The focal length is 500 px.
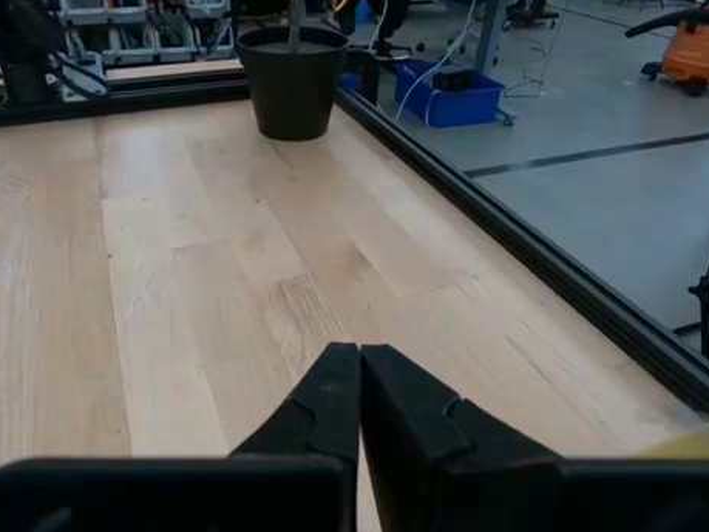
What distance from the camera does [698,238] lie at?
210.2 centimetres

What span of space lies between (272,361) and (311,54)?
0.329 metres

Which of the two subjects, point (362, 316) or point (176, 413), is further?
point (362, 316)

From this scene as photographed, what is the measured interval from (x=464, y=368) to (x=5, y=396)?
0.874 ft

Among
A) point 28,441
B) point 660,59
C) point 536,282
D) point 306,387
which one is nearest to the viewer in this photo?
point 306,387

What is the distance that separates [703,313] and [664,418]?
4.237ft

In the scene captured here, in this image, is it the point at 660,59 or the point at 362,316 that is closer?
the point at 362,316

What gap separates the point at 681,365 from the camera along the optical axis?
30.8 centimetres

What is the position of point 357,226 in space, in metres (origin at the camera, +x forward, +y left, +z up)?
(0.430, -0.001, 0.033)

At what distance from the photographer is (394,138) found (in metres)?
0.552

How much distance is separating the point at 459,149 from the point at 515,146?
313 millimetres

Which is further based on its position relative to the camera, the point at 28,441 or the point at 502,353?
the point at 502,353

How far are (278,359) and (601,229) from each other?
208.9cm

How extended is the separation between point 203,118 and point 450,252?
368 millimetres

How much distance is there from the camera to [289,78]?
20.02 inches

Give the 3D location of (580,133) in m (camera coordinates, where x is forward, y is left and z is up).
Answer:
(2.913, -1.245, 0.735)

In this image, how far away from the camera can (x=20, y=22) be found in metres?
0.499

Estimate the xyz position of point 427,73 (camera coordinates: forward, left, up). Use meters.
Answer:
(3.011, -0.419, 1.133)

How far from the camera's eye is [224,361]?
0.300 m

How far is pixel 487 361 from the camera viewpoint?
31.9 centimetres

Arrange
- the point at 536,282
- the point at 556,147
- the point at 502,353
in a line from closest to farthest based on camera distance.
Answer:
the point at 502,353
the point at 536,282
the point at 556,147

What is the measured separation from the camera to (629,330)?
0.334 meters

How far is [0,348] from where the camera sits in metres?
0.290
